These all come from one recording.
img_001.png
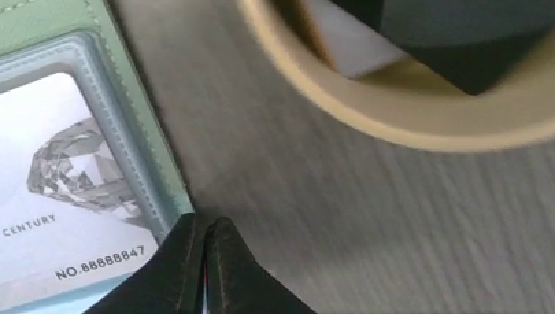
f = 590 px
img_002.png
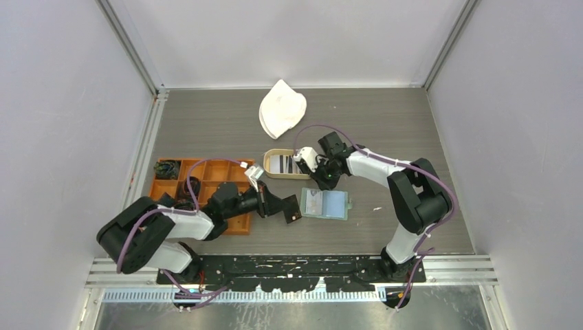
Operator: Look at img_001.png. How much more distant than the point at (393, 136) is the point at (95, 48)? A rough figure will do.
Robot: Approx. 0.03 meters.
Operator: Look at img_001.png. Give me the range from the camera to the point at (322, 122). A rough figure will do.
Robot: Approx. 0.14 meters.
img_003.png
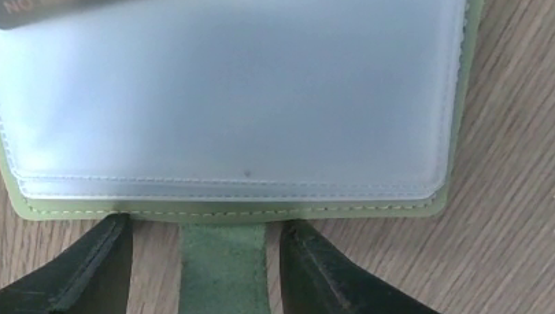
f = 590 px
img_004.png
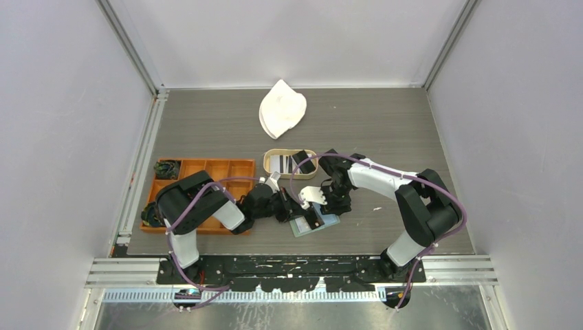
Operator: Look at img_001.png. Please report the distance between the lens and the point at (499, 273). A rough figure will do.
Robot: Approx. 0.16 meters.
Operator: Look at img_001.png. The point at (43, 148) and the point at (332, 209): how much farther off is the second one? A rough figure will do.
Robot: Approx. 0.02 meters.
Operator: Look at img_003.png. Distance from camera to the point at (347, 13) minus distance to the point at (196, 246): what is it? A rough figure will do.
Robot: Approx. -0.03 meters.
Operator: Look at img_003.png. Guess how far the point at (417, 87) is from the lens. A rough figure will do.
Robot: Approx. 0.12 meters.
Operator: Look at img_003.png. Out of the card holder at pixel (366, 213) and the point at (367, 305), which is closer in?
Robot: The point at (367, 305).
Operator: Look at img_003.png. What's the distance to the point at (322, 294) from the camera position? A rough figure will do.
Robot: Approx. 0.09 meters.
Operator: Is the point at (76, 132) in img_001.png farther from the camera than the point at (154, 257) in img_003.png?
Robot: Nope.
